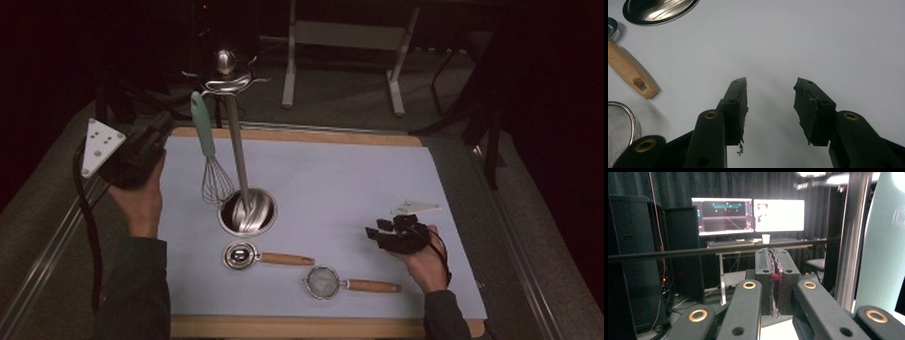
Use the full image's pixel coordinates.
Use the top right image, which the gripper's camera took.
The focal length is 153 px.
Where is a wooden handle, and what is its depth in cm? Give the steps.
Pixel: (628, 72)
Endpoints: (622, 78), (638, 62)
Apparent size = √((638 - 622)² + (78 - 62)²) = 23 px
Real size ≈ 2.9 cm
Depth = focal length · real size / apparent size = 153 · 2.9 / 23 = 19.3 cm
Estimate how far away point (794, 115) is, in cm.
16.1
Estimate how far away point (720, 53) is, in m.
0.210
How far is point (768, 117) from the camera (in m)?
0.162
